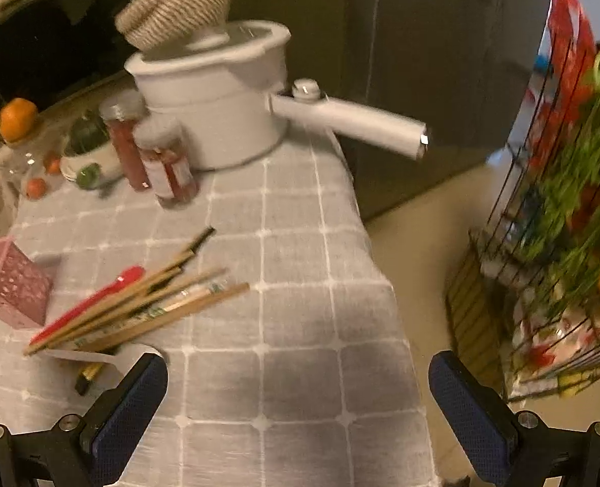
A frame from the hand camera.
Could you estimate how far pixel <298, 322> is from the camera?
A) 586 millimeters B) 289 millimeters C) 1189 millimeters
B
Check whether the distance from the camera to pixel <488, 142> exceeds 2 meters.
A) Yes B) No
B
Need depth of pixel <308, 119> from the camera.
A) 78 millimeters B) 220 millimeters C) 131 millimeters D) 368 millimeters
D
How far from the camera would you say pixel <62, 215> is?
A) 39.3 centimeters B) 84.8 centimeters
A
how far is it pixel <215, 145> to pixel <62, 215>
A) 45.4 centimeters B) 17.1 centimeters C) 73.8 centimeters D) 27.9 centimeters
D
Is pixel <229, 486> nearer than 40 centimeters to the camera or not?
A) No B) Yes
B
